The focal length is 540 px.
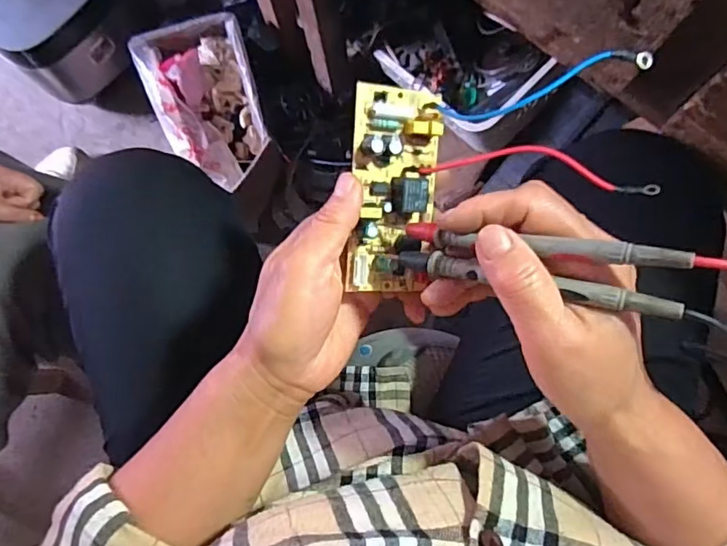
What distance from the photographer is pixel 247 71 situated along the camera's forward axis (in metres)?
0.912

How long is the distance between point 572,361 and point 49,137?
1.200m

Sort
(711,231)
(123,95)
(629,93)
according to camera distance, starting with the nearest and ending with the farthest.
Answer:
(711,231) < (629,93) < (123,95)

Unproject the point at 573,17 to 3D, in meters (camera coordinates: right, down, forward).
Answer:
(0.150, -0.182, 0.386)

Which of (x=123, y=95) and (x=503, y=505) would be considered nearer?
(x=503, y=505)

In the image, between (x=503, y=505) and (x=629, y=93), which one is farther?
(x=629, y=93)

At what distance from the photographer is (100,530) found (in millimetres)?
276

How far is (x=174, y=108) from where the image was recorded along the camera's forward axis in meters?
0.912

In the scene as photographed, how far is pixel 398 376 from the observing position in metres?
0.521

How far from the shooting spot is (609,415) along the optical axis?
252 mm

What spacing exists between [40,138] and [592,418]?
1215 mm

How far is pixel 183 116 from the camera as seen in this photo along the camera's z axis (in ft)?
3.004

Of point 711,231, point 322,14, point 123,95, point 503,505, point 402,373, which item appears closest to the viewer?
point 503,505

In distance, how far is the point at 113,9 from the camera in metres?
1.000

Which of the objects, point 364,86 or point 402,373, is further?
point 402,373

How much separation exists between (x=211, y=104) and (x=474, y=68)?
468mm

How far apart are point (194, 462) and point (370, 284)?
0.134 metres

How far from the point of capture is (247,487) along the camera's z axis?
30.5 centimetres

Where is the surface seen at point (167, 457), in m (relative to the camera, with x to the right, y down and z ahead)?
(-0.106, 0.100, 0.293)

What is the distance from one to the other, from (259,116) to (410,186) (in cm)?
68.1

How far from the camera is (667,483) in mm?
262

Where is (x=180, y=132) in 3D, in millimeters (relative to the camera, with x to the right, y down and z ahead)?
(-307, -236, 901)

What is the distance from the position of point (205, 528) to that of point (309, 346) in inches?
4.62
